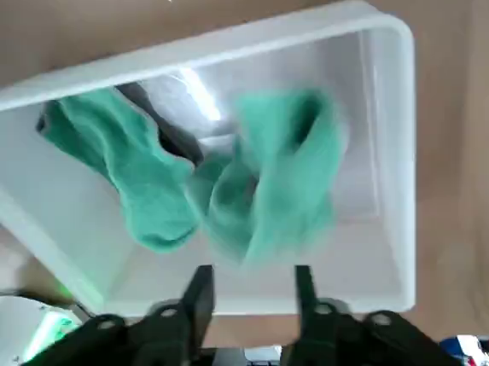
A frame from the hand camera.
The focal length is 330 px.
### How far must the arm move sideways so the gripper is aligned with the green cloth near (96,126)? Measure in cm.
My estimate is 14.6 cm to the left.

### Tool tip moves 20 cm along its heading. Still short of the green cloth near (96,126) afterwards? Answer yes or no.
No.

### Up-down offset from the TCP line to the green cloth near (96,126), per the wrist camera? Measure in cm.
Nudge it 7.0 cm up.

